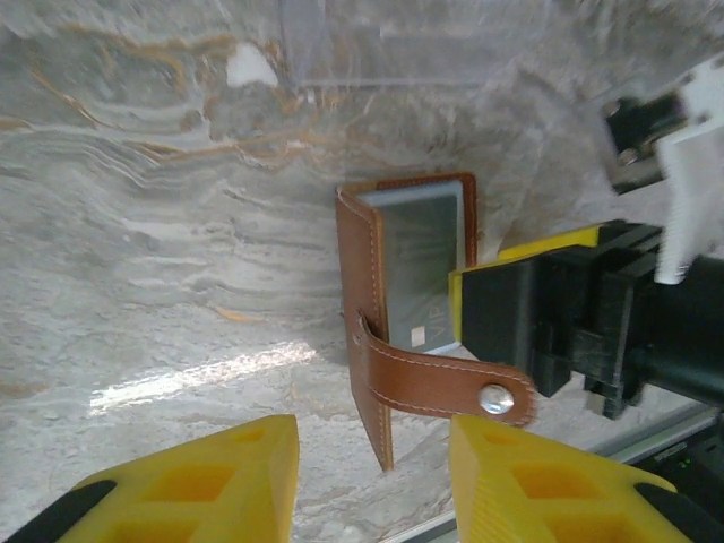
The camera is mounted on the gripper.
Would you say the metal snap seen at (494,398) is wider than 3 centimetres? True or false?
false
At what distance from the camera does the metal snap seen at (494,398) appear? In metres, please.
It's about 0.146 metres away.
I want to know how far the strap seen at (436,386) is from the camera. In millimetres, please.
Roughly 158 millimetres.
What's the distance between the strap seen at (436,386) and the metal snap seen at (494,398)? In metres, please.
Approximately 0.021 metres.
